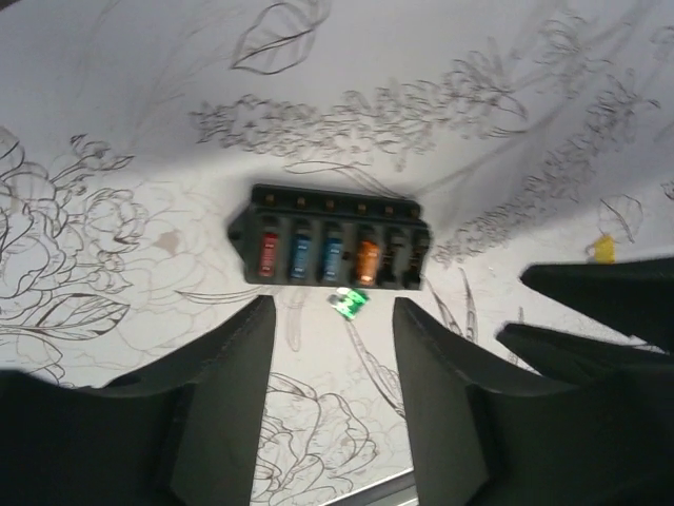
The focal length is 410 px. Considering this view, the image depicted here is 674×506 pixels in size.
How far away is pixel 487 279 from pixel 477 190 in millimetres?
62

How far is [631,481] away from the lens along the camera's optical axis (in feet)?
0.105

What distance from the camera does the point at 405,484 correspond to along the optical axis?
0.325m

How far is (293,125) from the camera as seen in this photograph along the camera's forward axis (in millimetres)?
204

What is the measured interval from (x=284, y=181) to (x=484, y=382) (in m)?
0.163

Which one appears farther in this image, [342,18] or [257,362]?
[342,18]

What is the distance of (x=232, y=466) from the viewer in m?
0.085

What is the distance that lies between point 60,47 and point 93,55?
0.012 m

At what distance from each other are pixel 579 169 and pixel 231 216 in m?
0.215

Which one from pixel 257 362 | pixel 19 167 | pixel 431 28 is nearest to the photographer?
pixel 257 362

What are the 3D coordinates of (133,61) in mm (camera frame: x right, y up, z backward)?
(-89, 84, -177)

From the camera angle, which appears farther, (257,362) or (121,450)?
(257,362)

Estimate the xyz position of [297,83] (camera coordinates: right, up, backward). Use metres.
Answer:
(-0.019, 0.082, -0.198)

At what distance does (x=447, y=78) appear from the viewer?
0.707ft

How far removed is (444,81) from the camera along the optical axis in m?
0.216

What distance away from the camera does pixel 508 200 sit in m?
0.252

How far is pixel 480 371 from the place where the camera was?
79mm
